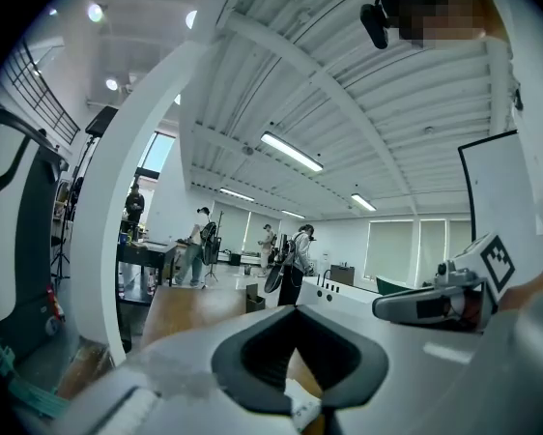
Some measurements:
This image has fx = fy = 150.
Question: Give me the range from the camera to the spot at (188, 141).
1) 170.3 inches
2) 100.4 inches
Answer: 2)

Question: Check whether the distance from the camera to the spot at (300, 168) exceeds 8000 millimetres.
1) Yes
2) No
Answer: 2)

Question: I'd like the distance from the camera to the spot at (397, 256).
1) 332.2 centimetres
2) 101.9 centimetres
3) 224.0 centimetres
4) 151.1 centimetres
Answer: 1)

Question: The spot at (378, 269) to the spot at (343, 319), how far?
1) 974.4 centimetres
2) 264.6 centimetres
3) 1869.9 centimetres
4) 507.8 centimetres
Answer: 4)

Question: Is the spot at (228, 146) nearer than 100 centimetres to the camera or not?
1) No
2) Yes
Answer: 1)

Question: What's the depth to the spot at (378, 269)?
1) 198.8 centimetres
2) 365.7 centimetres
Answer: 2)

